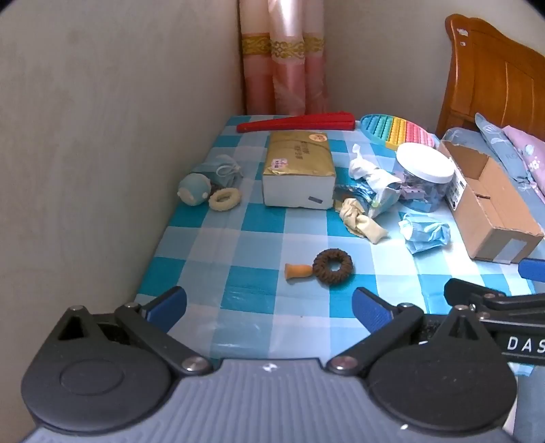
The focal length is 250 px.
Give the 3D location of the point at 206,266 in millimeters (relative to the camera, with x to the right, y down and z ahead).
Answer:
(-77, 45, 299)

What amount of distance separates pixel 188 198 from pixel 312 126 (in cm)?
35.8

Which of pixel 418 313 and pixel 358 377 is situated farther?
pixel 418 313

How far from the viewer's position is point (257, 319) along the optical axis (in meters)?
0.249

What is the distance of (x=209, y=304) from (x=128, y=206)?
0.478ft

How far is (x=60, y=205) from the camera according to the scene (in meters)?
0.155

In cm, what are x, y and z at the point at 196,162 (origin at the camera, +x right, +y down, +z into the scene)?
(-13.7, -12.4, 45.1)

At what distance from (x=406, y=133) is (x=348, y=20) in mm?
825

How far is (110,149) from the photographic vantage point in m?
0.213

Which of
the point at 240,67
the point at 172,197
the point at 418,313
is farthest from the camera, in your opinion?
the point at 240,67

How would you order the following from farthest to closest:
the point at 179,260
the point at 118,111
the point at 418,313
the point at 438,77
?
the point at 438,77 → the point at 179,260 → the point at 118,111 → the point at 418,313

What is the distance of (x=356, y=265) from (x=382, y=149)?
0.336 m

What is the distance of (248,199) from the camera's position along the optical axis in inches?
15.22

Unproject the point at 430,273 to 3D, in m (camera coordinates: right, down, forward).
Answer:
(0.206, 0.057, 0.274)

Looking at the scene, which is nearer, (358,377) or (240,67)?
(358,377)

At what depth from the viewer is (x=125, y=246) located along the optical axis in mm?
258

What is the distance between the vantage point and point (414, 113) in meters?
1.152

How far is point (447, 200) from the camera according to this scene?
363 mm

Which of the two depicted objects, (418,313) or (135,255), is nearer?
(418,313)

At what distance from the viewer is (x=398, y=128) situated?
1.836 feet

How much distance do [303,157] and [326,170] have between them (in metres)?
0.042

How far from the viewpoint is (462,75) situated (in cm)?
78.0
